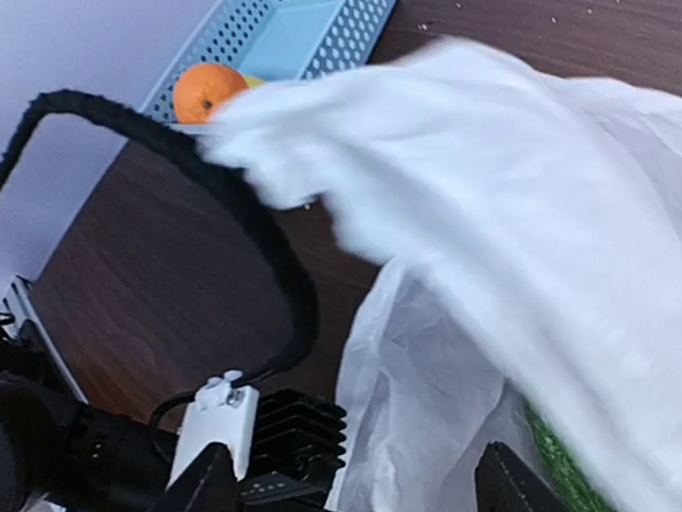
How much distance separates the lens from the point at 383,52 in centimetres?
45.2

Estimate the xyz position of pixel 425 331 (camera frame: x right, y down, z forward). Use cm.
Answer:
(4.2, 3.8, 22.6)

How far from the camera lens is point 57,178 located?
594mm

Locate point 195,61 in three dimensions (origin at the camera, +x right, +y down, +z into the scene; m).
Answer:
(-0.174, -0.228, 0.492)

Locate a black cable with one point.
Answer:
(259, 222)

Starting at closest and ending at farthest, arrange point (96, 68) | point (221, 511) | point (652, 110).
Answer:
1. point (221, 511)
2. point (652, 110)
3. point (96, 68)

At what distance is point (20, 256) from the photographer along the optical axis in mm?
588

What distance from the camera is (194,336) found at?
39.1 cm

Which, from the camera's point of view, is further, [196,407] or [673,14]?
[673,14]

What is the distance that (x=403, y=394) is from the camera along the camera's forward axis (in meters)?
0.217

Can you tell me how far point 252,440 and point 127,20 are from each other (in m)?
0.669

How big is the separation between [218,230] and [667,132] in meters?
0.400

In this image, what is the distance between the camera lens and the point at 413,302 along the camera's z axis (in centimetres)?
21.9

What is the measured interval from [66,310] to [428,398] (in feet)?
1.528

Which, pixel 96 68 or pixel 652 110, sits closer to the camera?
pixel 652 110

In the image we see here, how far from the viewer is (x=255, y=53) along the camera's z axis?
0.551 m

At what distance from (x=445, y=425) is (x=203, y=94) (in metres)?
0.333

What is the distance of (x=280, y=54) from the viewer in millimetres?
524
